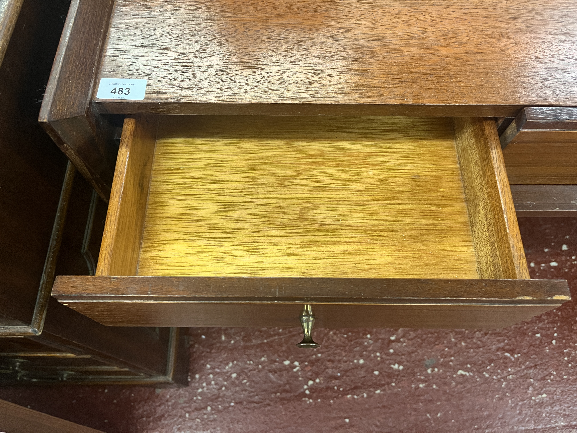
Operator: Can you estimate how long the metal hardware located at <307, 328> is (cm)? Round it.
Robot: About 4 centimetres.
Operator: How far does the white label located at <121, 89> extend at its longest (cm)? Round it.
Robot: About 5 centimetres.
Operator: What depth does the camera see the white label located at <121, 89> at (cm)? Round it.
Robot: About 57 centimetres.
